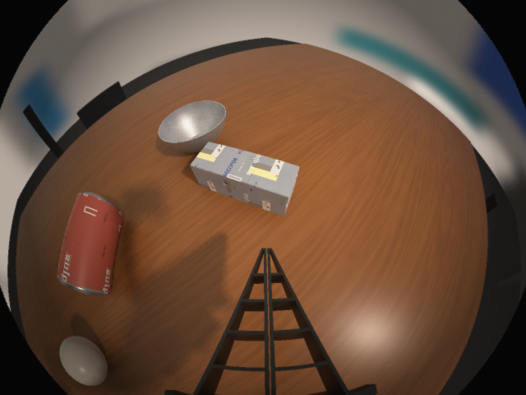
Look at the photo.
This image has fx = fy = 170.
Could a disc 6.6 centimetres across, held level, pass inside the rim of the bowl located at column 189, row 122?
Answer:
yes
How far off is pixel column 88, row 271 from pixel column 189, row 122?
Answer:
25.5 centimetres
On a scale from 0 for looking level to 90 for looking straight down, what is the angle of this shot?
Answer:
60 degrees
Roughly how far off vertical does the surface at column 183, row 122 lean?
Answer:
31 degrees
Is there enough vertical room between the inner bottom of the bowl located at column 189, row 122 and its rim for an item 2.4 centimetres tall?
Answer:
yes
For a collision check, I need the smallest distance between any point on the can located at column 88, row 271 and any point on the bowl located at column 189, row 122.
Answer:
10.0 centimetres
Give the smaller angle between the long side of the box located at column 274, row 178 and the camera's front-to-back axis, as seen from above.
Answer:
68 degrees
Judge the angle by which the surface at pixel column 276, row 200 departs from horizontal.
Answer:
90 degrees
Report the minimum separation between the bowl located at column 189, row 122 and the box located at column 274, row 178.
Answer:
0.8 centimetres
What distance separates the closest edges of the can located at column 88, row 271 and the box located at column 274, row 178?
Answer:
10.7 centimetres
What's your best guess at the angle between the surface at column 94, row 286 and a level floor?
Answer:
76 degrees
